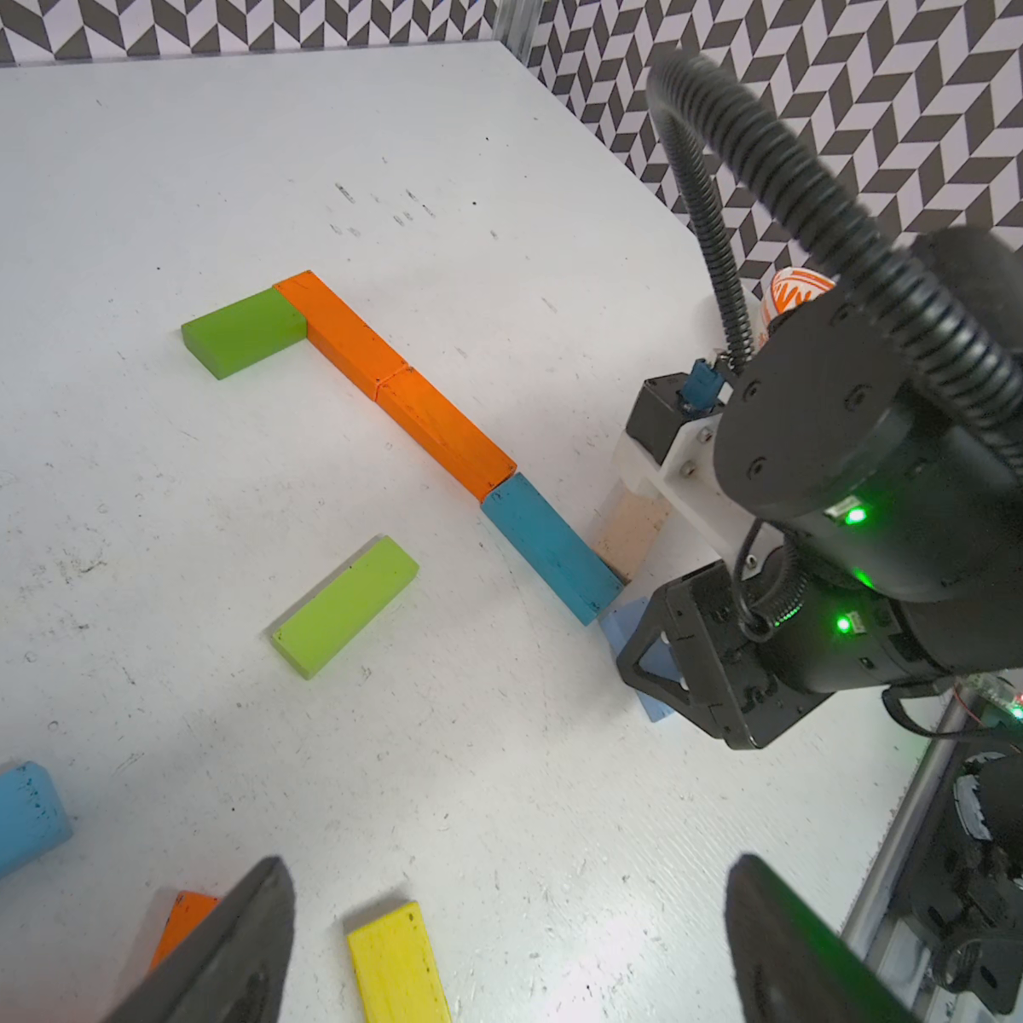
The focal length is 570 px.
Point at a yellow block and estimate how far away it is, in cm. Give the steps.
Position in the image: (398, 978)
Edges: (358, 982), (434, 961)
Apparent span = √((434 - 358)² + (982 - 961)²) = 79 px
Actual span ≈ 2.9 cm
Depth = focal length × actual span / apparent span = 570 × 2.9 / 79 = 20.9 cm
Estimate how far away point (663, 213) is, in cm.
56.9
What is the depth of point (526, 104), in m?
0.589
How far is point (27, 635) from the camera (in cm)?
23.6
